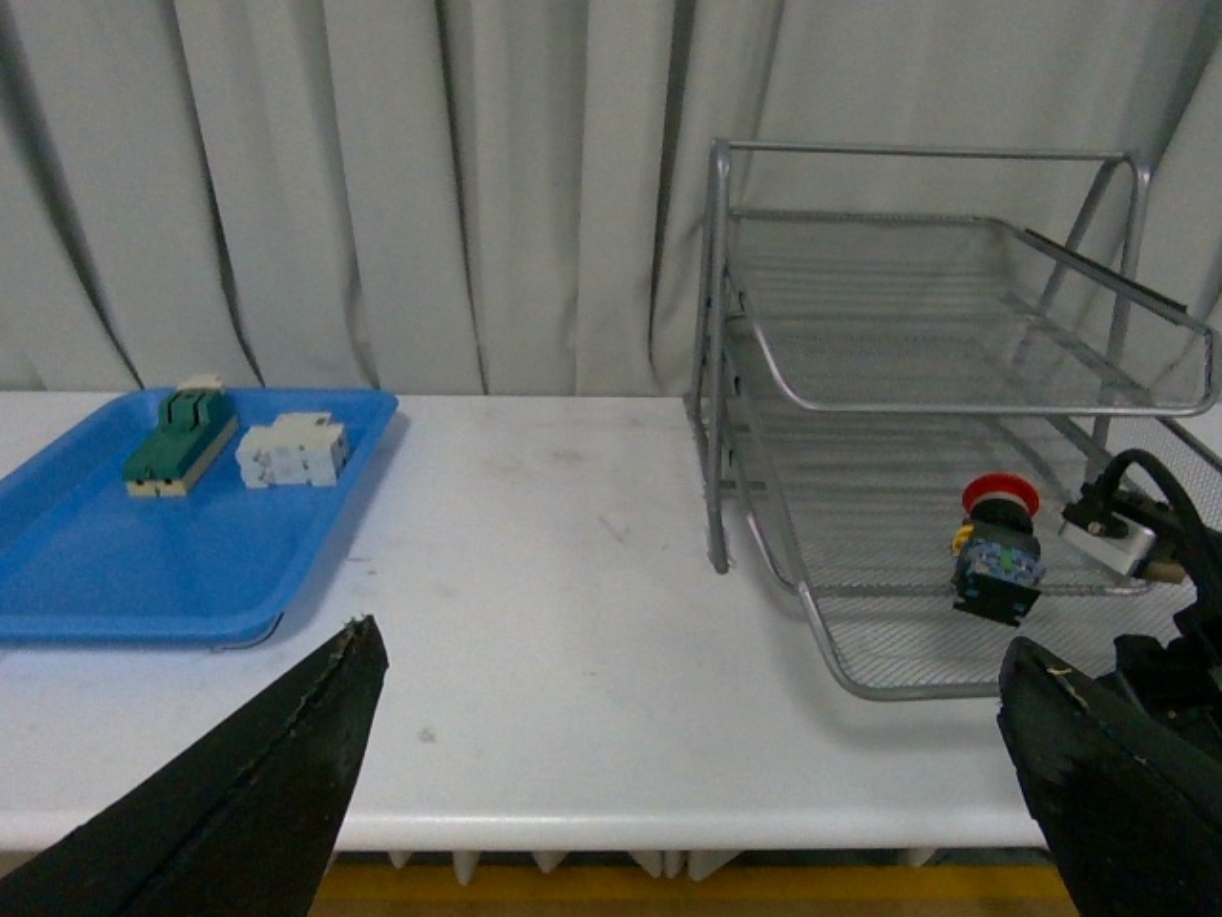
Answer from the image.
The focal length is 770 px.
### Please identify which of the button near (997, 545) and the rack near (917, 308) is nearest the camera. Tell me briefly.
I'd say the button.

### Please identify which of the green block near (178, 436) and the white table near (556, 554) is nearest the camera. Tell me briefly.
I'd say the white table.

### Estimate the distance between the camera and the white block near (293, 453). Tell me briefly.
About 0.595 m.

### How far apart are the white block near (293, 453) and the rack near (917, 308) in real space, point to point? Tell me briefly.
The distance is about 0.532 m.

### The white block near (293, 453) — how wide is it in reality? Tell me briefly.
Close to 0.083 m.

